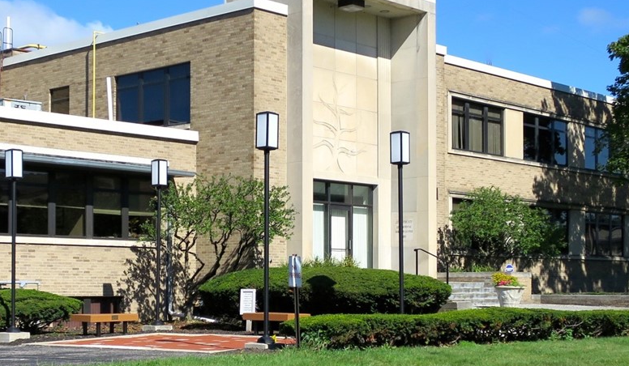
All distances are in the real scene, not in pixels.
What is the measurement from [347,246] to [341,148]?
9.67 ft

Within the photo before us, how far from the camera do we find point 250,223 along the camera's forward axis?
30.1m

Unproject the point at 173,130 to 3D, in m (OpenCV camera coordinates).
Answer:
(-3.96, -1.47, 31.91)

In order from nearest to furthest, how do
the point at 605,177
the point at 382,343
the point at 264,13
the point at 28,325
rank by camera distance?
the point at 382,343 < the point at 28,325 < the point at 264,13 < the point at 605,177

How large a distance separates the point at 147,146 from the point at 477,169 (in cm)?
1219

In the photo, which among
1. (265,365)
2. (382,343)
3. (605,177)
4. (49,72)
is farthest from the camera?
(605,177)

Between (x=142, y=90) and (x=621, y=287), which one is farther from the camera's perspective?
(x=621, y=287)

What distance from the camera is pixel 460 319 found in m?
21.6

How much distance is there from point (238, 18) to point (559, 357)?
614 inches

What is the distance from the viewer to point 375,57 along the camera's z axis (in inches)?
1407

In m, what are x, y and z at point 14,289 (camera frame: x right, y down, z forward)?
(-6.53, 2.32, 24.67)

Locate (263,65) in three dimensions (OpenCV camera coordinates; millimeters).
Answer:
(-1377, -3181, 30986)

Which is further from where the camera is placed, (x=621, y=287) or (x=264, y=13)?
(x=621, y=287)

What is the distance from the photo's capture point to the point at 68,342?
23568mm

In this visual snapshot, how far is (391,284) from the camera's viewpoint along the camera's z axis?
28.0m

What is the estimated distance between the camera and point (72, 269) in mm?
29337

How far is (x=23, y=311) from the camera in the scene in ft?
83.4

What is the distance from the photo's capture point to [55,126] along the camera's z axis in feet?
95.0

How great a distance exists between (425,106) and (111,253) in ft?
35.7

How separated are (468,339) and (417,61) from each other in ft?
49.0

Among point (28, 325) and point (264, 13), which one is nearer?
point (28, 325)

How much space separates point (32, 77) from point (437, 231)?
46.9 ft

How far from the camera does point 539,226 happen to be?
37767 mm
